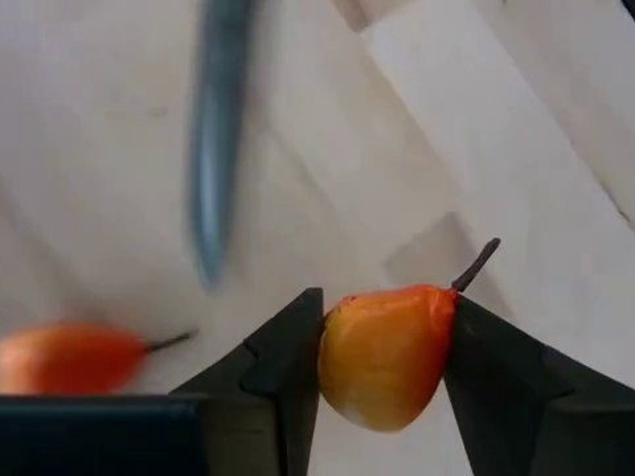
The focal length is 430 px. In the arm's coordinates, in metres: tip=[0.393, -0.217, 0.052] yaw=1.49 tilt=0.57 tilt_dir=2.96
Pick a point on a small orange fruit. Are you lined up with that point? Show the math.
Small orange fruit: pixel (385, 356)
Going straight down, the gripper lands at: (380, 317)
Error right in the picture ≈ -0.001 m
Error up in the picture ≈ -0.009 m
Picture right, in the arm's axes = (cos(yaw), sin(yaw)) = (cos(1.49), sin(1.49)) = (0.081, 0.997)
Picture up, in the arm's axes = (-sin(yaw), cos(yaw)) = (-0.997, 0.081)
Move = error right · picture right + error up · picture up = -0.001 · (0.081, 0.997) + (-0.009) · (-0.997, 0.081) = (0.009, -0.002) m
Target = tip + move = (0.393, -0.217) + (0.009, -0.002) = (0.402, -0.219) m
Distance to move = √(0.009² + (-0.002)²) = 0.009 m
Lined up (within 0.02 m)? 0.009 < 0.02, so yes
